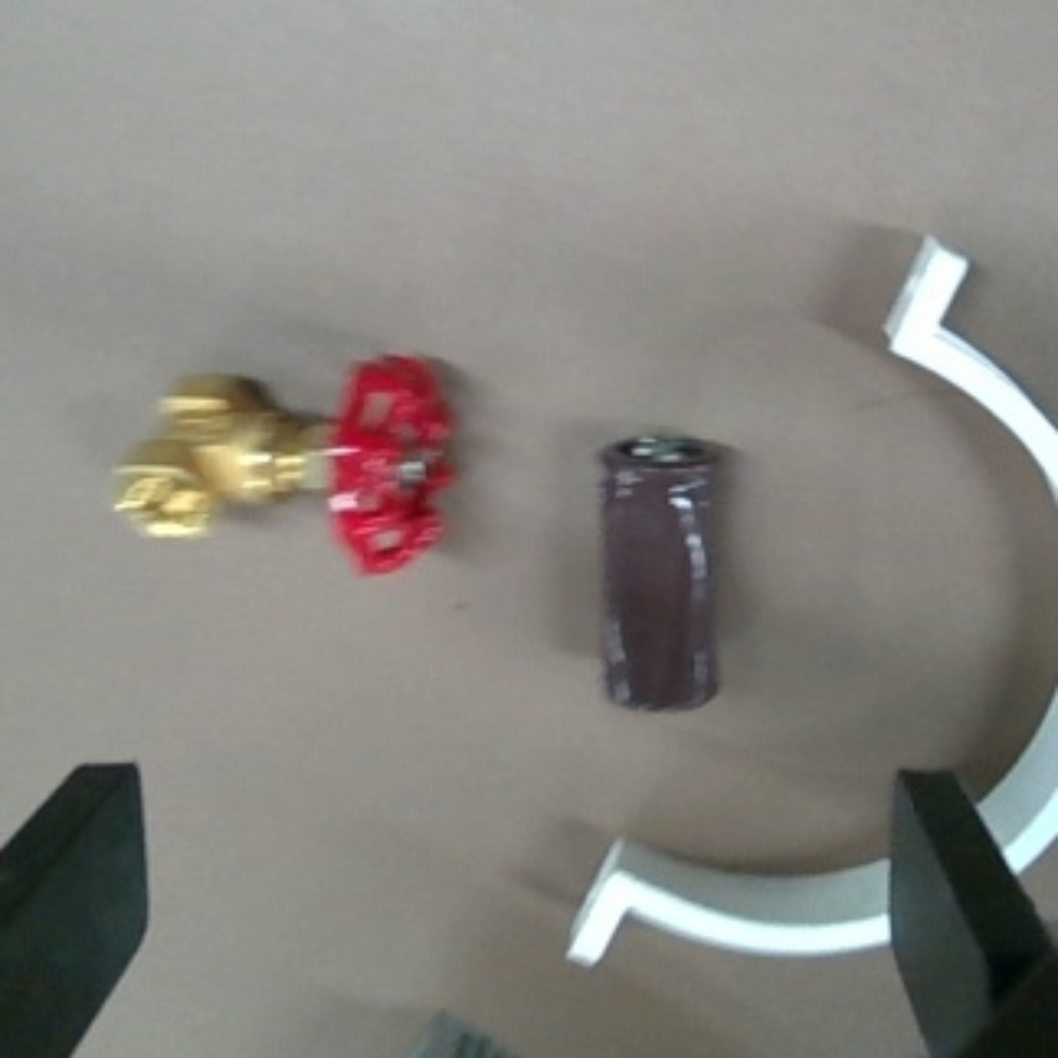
Operator: How far into the scene is the red-wheeled brass valve at (x=227, y=443), counting from the camera (centimetres)? Leave out the unit.
Robot: 30.5
Operator: How far into the scene is the dark cylindrical capacitor at (x=656, y=476), counting from the camera (centimetres)? Leave out the unit.
Robot: 30.0
Operator: Calculate the distance from the red-wheeled brass valve at (x=227, y=443) to the dark cylindrical capacitor at (x=656, y=476). Use centimetres. Leave out the unit.
Robot: 10.3
Operator: What gripper opening do I need for the dark cylindrical capacitor at (x=656, y=476) (centimetres)? Leave out the unit.
Robot: 2.6
Operator: how long is the dark cylindrical capacitor at (x=656, y=476) actually, not in the image
Use centimetres. Leave out the unit.
Robot: 6.7
